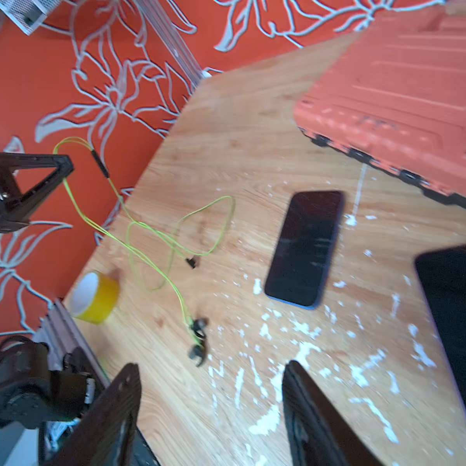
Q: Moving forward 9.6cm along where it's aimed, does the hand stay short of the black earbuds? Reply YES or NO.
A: YES
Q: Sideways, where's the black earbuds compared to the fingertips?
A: Left 2.3cm
